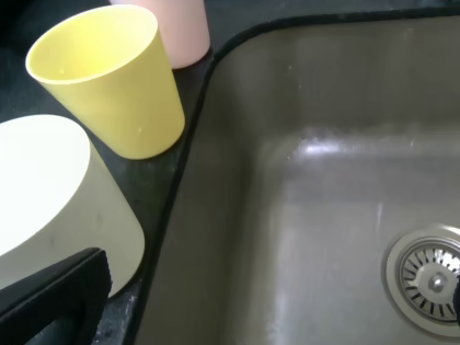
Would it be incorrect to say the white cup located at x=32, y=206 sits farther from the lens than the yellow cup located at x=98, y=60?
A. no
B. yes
B
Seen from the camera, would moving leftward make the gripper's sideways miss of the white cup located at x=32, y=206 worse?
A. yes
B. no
B
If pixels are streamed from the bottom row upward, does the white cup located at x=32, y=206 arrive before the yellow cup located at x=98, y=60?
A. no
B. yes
B
